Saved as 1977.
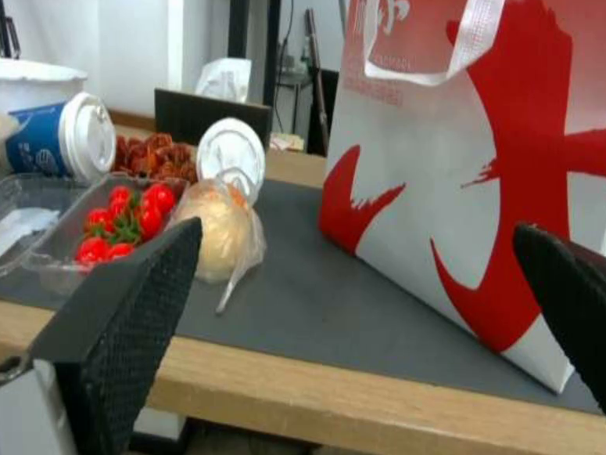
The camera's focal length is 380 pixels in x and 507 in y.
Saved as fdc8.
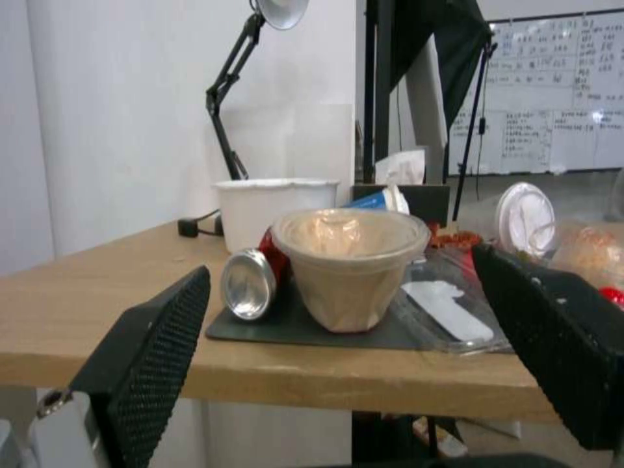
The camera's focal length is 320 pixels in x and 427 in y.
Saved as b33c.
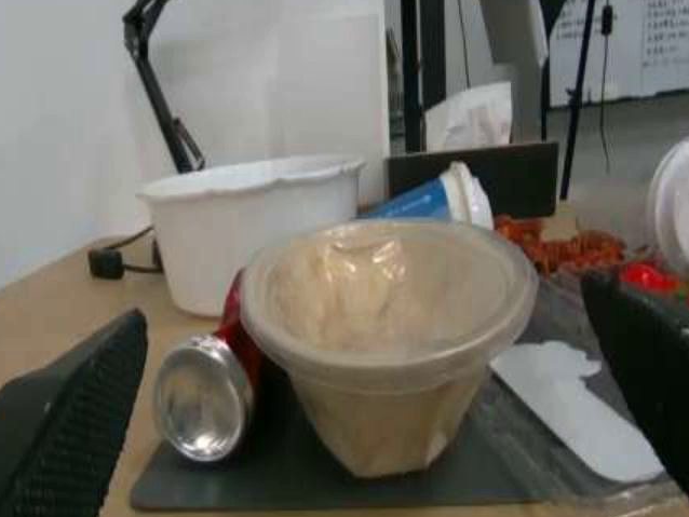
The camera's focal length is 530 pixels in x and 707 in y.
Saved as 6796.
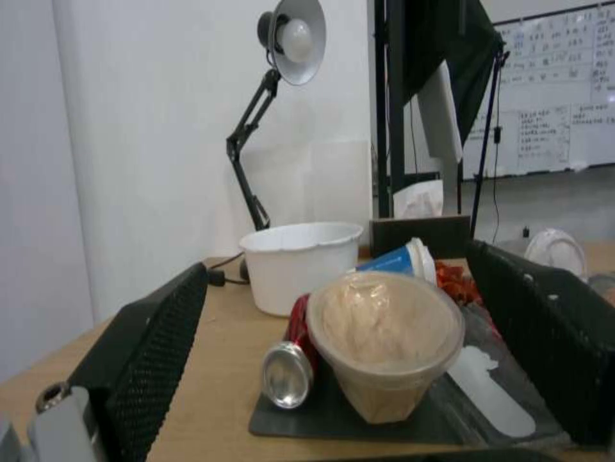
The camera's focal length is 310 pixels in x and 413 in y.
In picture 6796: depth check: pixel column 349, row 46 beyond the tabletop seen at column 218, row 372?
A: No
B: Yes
B
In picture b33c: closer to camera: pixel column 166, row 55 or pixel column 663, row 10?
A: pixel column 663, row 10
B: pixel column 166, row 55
B
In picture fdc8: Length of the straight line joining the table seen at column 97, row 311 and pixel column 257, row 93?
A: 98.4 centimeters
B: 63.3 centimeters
B
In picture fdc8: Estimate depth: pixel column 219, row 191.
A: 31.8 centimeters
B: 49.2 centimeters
B
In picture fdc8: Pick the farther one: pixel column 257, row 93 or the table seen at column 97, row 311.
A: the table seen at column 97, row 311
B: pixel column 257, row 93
B
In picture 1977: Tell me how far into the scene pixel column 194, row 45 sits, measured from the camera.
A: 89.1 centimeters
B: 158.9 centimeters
A
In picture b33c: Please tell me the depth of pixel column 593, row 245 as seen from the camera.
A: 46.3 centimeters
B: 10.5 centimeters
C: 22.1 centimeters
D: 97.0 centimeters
A
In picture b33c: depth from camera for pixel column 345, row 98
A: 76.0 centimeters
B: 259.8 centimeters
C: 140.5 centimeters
A
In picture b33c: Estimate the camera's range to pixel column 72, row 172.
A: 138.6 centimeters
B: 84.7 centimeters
B
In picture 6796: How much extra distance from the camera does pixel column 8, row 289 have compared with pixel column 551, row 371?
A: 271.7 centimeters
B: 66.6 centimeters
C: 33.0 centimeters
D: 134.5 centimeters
B
